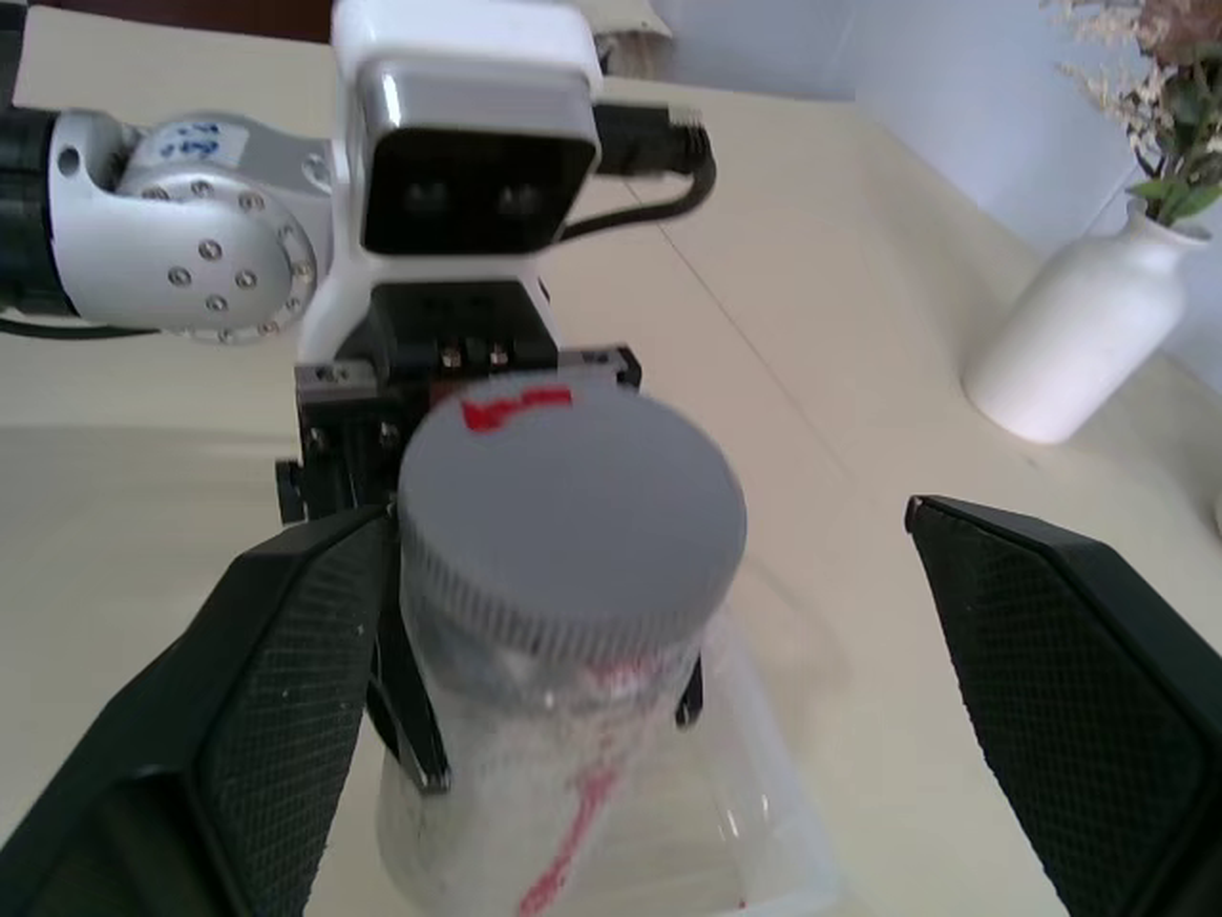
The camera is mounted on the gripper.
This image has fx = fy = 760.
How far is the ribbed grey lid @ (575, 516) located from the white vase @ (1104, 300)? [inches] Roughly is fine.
18 inches
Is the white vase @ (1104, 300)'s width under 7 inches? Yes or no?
yes
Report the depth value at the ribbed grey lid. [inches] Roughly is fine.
4 inches
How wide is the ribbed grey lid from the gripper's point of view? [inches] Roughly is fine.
2 inches
